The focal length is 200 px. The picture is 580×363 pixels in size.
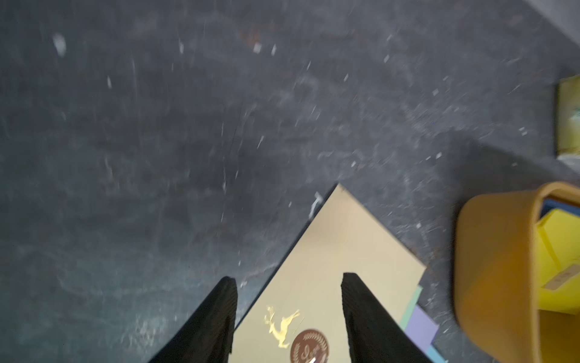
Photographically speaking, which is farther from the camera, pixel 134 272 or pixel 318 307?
pixel 318 307

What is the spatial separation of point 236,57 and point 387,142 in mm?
157

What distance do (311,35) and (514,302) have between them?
0.26 meters

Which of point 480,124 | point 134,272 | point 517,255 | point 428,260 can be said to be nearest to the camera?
point 134,272

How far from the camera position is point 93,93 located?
0.13 m

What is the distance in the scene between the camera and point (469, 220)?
0.20 meters

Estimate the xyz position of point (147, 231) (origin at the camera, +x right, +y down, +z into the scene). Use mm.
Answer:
(-94, 36, 135)

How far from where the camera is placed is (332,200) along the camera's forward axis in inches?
6.99

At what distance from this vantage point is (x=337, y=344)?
16.6 cm

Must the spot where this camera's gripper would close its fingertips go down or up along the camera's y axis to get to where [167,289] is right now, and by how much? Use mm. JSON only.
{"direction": "down", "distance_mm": 21}

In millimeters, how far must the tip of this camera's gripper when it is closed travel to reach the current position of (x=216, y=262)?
73

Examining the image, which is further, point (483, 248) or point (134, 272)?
point (483, 248)

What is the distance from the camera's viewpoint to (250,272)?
0.499ft

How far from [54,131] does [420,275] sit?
30.7 cm

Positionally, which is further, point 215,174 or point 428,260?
point 428,260

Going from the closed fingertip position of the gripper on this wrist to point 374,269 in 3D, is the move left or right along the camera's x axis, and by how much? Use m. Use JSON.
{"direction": "right", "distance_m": 0.078}

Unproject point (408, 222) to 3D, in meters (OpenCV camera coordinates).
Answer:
(0.118, 0.045, 0.200)

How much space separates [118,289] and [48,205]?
2.47 inches

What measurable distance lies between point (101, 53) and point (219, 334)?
179 millimetres

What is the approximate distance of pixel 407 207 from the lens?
0.20 meters

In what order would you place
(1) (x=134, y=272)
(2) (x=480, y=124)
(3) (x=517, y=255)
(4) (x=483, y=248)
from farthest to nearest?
(2) (x=480, y=124) > (4) (x=483, y=248) > (3) (x=517, y=255) > (1) (x=134, y=272)

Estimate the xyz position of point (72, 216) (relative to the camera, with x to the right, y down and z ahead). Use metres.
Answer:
(-0.133, 0.025, 0.124)

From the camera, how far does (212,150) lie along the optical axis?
153mm

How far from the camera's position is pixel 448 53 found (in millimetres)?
244

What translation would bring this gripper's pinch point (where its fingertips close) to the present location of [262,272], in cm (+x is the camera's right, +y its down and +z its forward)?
(-2.1, 2.0, 5.9)

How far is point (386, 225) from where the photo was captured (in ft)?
0.63

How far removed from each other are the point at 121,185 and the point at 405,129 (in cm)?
25.0
